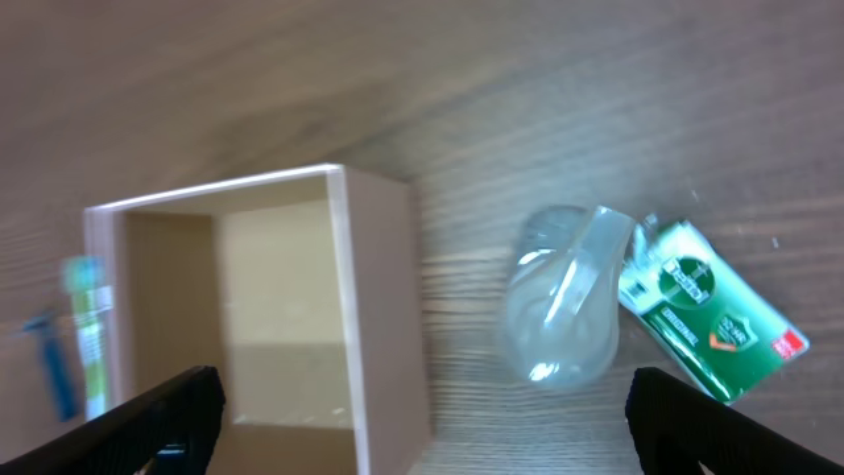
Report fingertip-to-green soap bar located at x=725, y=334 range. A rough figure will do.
21 cm

